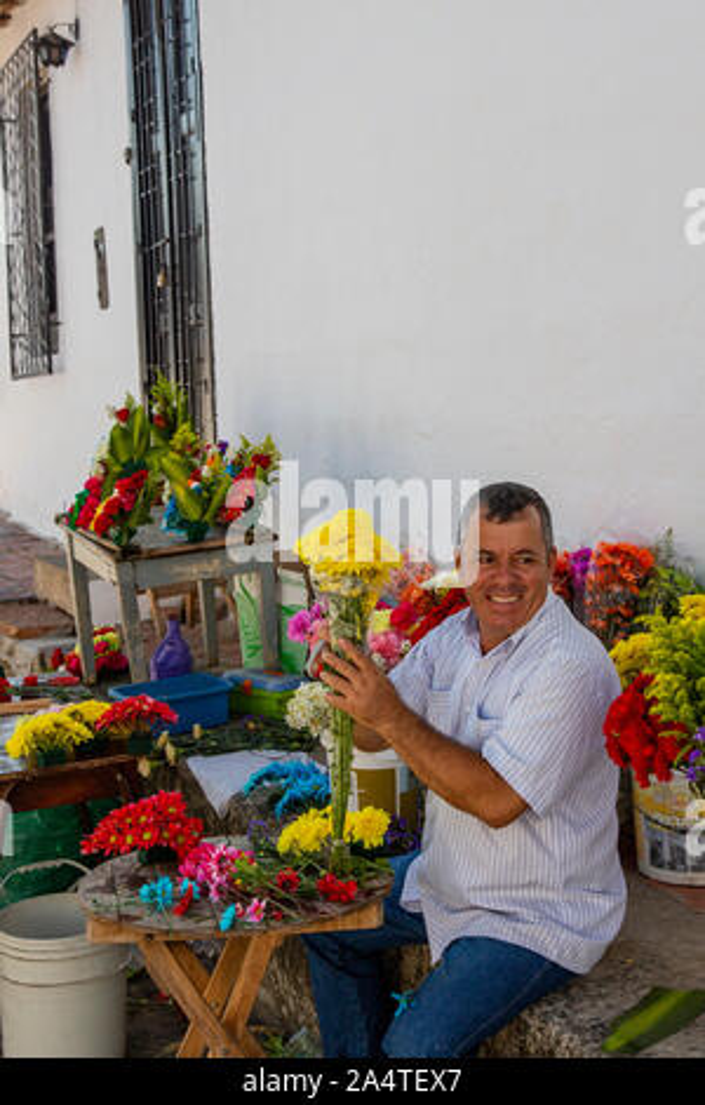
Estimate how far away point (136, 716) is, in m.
3.910
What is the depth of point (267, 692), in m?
4.742
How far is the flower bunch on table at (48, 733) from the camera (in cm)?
376.2
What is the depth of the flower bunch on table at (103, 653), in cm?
563.7
